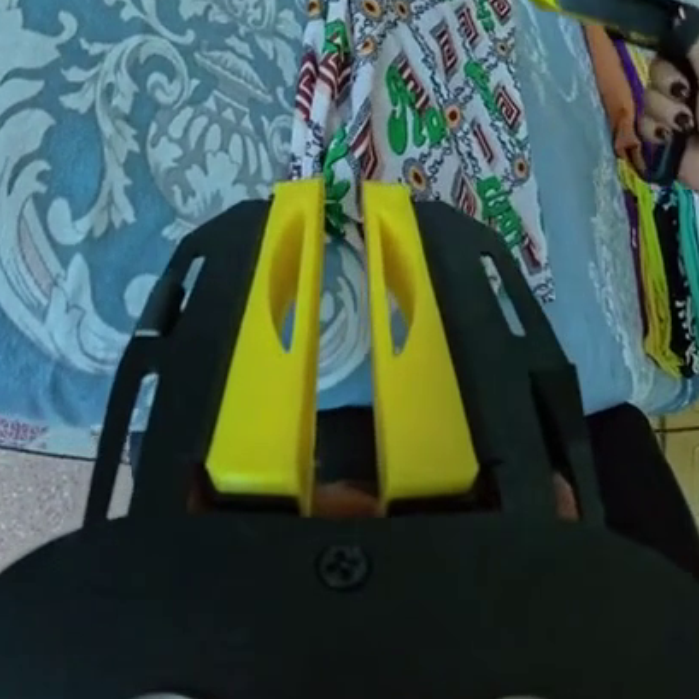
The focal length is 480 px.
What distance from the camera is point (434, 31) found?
390 millimetres

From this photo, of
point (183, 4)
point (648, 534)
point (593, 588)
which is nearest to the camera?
point (593, 588)

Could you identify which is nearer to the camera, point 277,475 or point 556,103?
point 277,475

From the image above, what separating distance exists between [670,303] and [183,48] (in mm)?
1093

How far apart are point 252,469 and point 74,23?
23.0cm

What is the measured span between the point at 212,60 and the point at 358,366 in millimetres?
201

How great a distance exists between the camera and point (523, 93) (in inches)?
23.54

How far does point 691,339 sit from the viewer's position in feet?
3.028

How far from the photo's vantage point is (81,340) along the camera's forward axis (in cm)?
19.0

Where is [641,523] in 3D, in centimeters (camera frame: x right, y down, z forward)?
(41.1, 27.7, 62.0)

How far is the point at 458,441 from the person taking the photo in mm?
74

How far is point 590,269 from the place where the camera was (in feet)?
2.361

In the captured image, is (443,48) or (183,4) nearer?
(183,4)

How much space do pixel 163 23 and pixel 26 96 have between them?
3.72 inches

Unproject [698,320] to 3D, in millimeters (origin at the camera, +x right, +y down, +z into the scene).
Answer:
(757, -13, 901)

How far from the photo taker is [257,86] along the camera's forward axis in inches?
10.11

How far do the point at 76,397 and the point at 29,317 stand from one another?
1.84 inches

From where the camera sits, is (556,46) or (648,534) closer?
(648,534)

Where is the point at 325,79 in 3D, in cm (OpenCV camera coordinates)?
(-1.6, -17.7, 28.3)

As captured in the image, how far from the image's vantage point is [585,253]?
71.5 centimetres

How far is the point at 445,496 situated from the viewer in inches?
2.83

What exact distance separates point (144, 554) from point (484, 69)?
1.813ft

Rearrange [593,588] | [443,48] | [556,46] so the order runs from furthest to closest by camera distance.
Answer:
[556,46], [443,48], [593,588]
